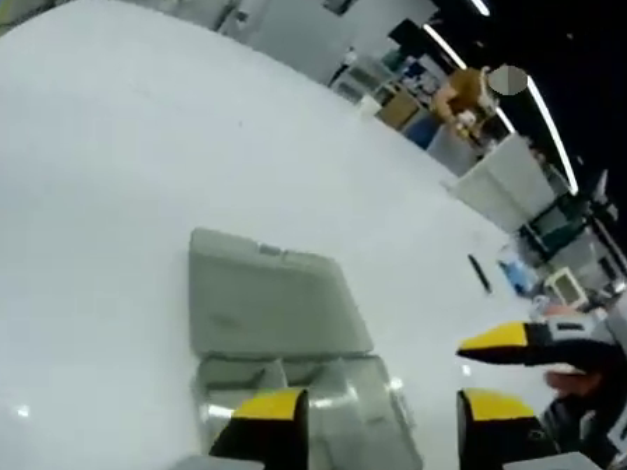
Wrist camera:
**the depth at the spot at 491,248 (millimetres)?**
Approximately 968 mm.

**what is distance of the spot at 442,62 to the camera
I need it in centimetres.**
It's roughly 369.2 cm from the lens.

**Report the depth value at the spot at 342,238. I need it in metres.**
Maybe 0.429 m.

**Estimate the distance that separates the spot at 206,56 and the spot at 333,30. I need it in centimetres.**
Around 65.9 cm, point to point.

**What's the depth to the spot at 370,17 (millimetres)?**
3368 mm or so.

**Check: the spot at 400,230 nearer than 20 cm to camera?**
No.

